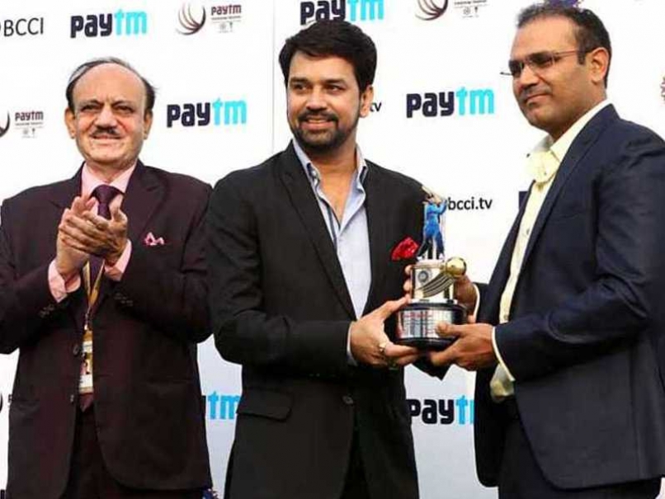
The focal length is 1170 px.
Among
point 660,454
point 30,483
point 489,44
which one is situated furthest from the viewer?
point 489,44

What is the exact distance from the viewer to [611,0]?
4.32 meters

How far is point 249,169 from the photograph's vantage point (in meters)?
3.19

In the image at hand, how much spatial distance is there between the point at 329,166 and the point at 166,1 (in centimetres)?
206

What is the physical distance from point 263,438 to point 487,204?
178 cm

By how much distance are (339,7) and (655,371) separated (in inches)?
97.8

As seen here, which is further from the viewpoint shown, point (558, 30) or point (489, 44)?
point (489, 44)

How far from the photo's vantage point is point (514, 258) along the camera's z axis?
2961mm

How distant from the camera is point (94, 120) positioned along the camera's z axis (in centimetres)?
350

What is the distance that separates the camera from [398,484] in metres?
3.03

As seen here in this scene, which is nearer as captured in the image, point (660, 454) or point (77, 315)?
point (660, 454)

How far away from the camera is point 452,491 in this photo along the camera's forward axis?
14.6 ft

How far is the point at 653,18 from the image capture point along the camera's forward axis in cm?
426

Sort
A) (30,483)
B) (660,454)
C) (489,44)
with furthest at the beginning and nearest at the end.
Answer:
(489,44)
(30,483)
(660,454)

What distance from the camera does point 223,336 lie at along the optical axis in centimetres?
302

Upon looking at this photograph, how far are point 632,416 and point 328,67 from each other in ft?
4.01

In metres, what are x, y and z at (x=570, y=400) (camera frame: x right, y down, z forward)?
(0.55, 0.35, 2.70)

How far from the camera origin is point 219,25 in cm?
485

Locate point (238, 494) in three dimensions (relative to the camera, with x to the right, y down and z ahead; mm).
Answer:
(-241, 631, 3000)

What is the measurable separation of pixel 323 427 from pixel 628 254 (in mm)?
884

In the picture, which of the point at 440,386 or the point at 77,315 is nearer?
the point at 77,315

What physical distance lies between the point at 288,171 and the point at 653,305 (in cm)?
104

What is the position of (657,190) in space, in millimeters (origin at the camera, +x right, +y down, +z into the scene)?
(752, -137, 2691)
